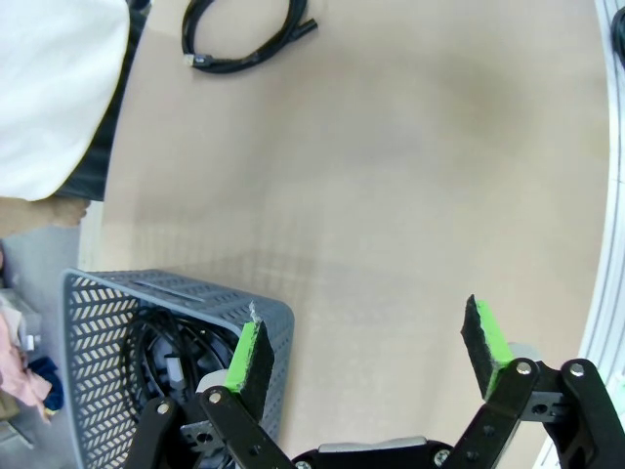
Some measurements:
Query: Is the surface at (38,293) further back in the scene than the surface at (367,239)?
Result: Yes.
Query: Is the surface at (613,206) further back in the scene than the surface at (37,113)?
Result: No.
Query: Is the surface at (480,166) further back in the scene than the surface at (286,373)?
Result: No.
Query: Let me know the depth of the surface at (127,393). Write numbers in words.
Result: Thirty-nine centimetres.
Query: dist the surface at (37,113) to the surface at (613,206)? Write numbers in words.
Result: Sixty-six centimetres.
